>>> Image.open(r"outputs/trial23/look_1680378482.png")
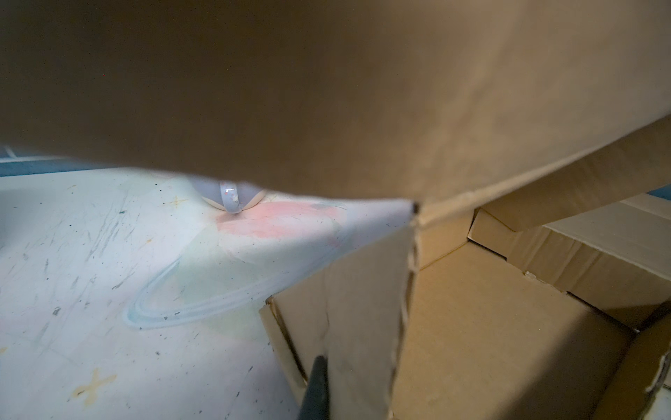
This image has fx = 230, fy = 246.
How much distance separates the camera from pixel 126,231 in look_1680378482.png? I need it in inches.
11.1
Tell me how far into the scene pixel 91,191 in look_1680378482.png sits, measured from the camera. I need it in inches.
13.1
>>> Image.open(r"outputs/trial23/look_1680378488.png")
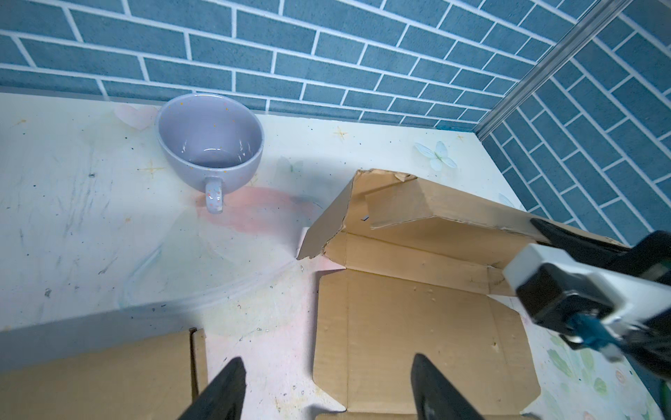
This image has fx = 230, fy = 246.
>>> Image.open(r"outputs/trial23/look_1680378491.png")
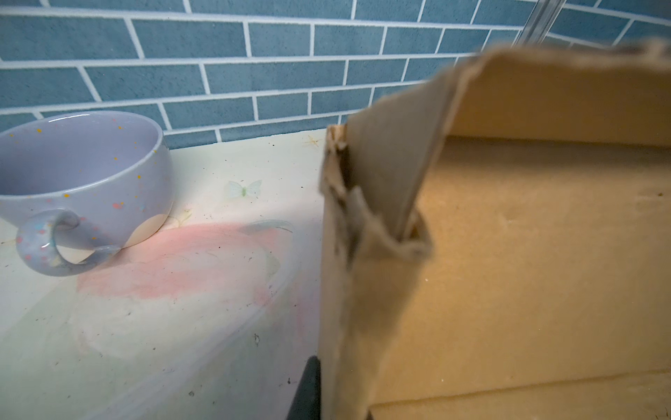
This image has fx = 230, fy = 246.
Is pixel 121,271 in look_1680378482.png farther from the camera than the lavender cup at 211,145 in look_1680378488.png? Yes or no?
no
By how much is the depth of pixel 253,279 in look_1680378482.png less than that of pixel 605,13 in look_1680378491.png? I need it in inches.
6.7
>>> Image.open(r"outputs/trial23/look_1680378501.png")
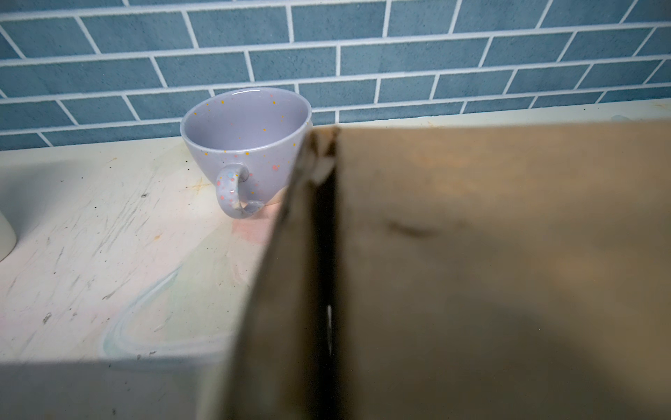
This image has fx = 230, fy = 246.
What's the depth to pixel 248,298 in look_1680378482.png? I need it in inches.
9.2
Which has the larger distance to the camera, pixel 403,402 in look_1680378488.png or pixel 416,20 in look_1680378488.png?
pixel 416,20 in look_1680378488.png
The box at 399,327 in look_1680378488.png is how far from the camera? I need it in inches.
13.0
